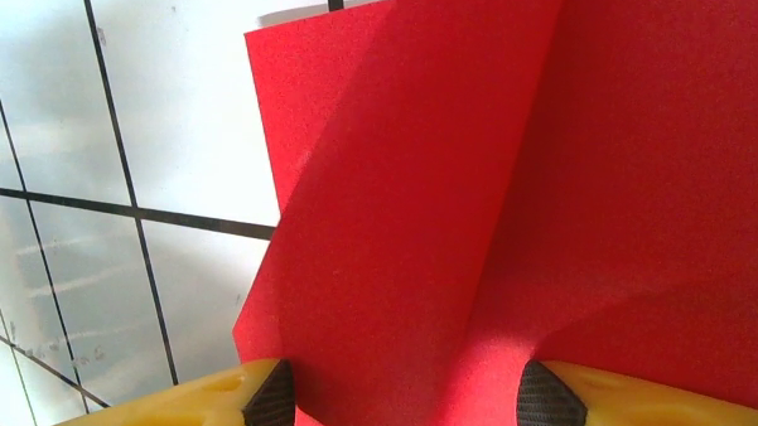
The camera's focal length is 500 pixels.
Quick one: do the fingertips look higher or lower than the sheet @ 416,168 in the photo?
lower
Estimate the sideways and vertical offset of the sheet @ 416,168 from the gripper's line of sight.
right: 0.0 inches and up: 1.6 inches
